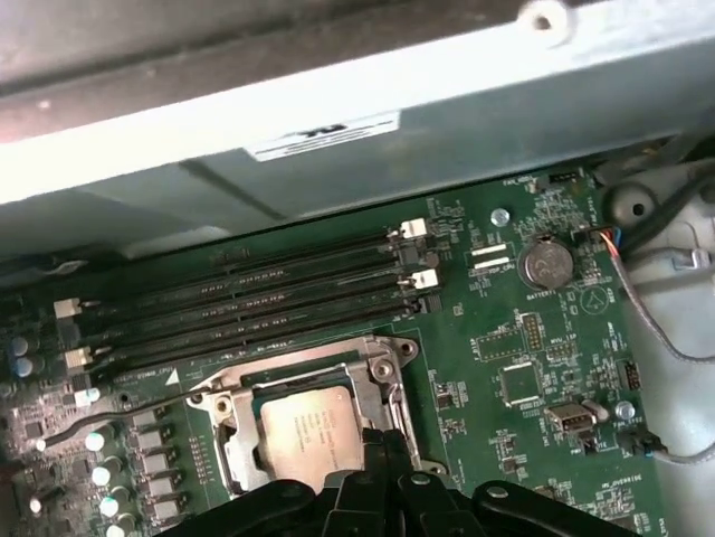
sensor-to-point [26, 382] distance: 19.3 centimetres
point [364, 267] z distance from camera: 18.8 centimetres
nearest pick (point [535, 312], point [366, 153]): Point [366, 153]
camera-to-point [236, 212] distance: 13.9 centimetres
point [93, 308] depth value: 18.7 centimetres
viewer distance to point [602, 422]: 19.3 centimetres
